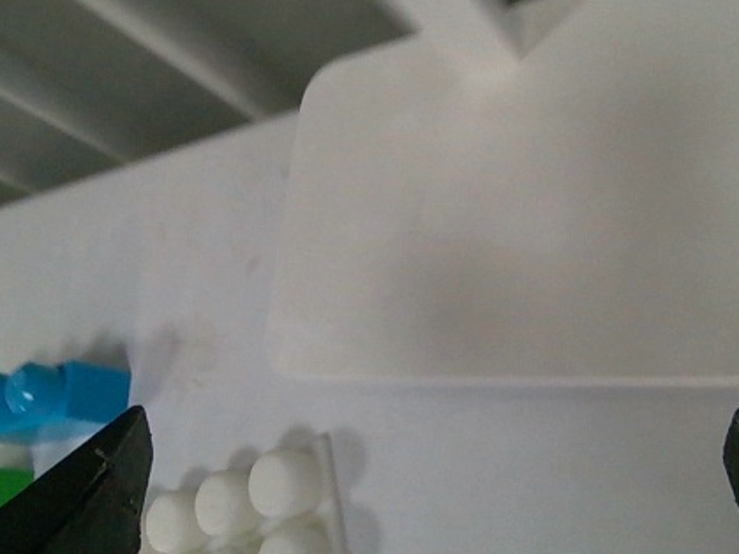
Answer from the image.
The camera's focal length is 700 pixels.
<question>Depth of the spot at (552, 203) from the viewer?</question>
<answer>Around 10.5 inches</answer>
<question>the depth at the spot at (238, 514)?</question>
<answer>Around 11.5 inches</answer>
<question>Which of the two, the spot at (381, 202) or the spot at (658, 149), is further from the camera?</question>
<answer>The spot at (381, 202)</answer>
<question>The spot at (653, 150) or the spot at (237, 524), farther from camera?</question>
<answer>The spot at (237, 524)</answer>
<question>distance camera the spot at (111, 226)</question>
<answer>Around 19.7 inches</answer>
